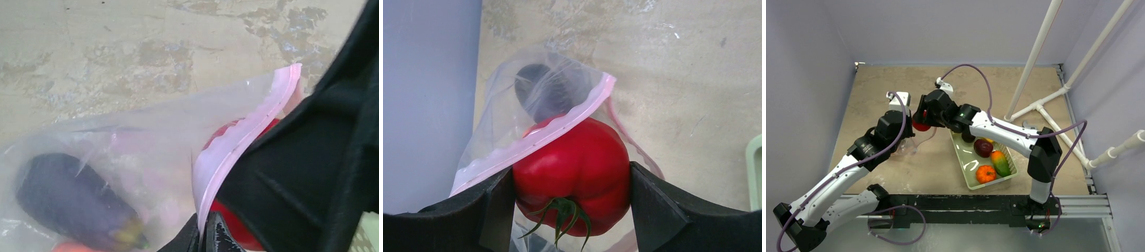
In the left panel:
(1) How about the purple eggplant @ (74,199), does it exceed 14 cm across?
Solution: No.
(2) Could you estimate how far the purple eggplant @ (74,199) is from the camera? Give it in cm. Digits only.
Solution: 29.6
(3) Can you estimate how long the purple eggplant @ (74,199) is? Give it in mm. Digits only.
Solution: 126
